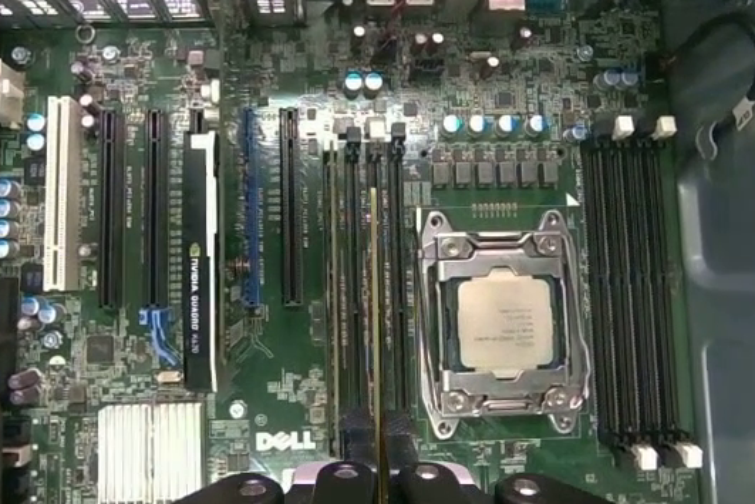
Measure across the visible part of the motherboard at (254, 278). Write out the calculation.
Actual span ≈ 30.5 cm
Edges: (21, 287), (679, 262)
Span in pixels = sqrt((679 - 21)^2 + (287 - 262)^2) = 658 px
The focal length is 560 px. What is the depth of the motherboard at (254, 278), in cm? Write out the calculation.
Depth = focal length * actual span / span in pixels = 560 * 30.5 / 658 = 26.0 cm
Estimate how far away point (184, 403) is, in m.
0.24
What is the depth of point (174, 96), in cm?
26.5
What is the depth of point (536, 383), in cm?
25.3
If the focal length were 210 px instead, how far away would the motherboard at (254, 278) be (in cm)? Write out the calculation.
Depth = focal length * actual span / span in pixels = 210 * 30.5 / 658 = 9.7 cm
